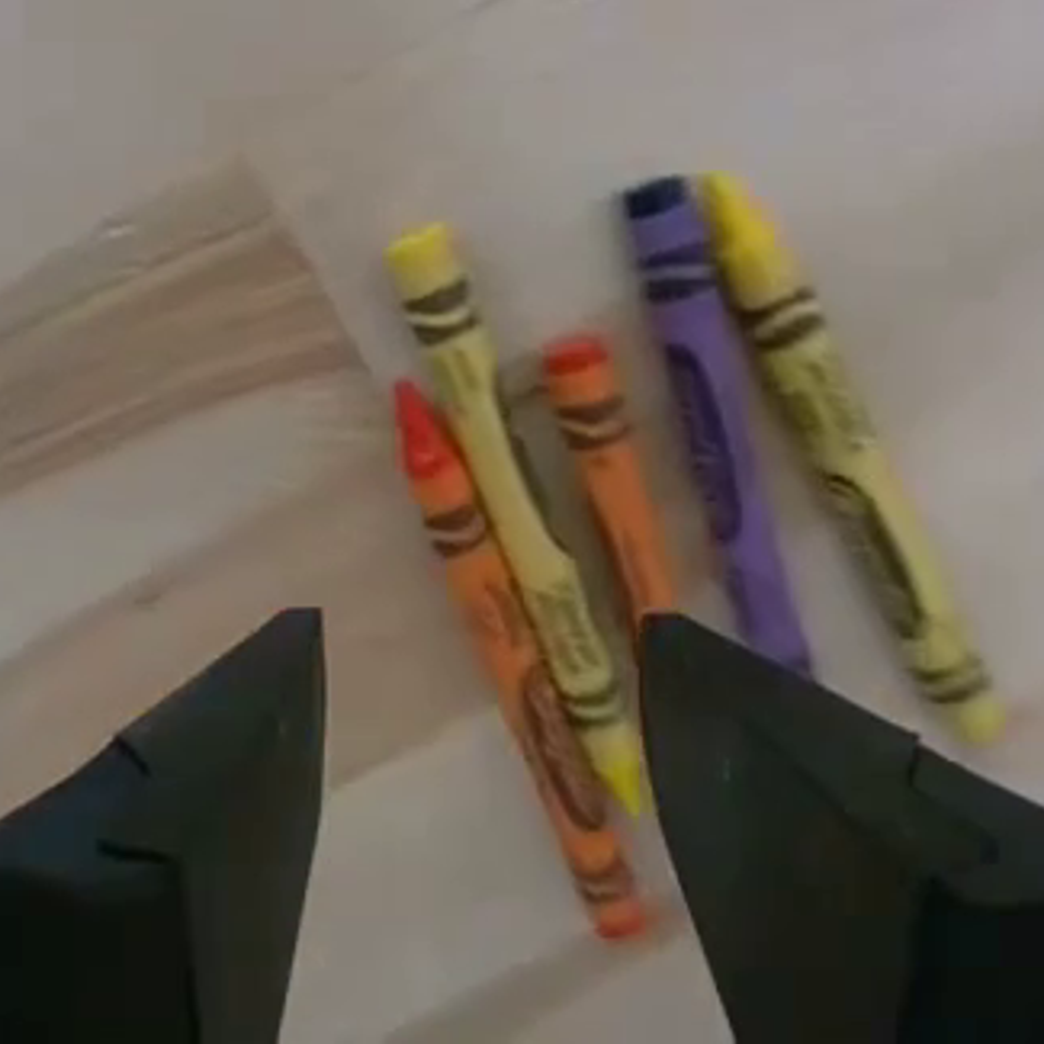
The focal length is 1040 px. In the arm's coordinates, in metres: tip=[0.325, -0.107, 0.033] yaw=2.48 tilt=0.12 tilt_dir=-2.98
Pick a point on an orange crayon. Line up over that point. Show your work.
Orange crayon: pixel (480, 573)
Spot straight below the gripper: (445, 549)
Gap right in the picture ~ 0.005 m
Gap up in the picture ~ -0.004 m
Picture right, in the arm's axes = (cos(yaw), sin(yaw)) = (cos(2.48), sin(2.48)) = (-0.789, 0.614)
Picture up, in the arm's axes = (-sin(yaw), cos(yaw)) = (-0.614, -0.789)
Move = gap right * picture right + gap up * picture up = 0.005 * (-0.789, 0.614) + (-0.004) * (-0.614, -0.789) = (-0.001, 0.006) m
New position = tip + move = (0.325, -0.107) + (-0.001, 0.006) = (0.324, -0.101) m
Distance to move = sqrt((-0.001)**2 + 0.006**2) = 0.006 m
Already lined up (within 0.02 m)? 0.006 < 0.02, so yes
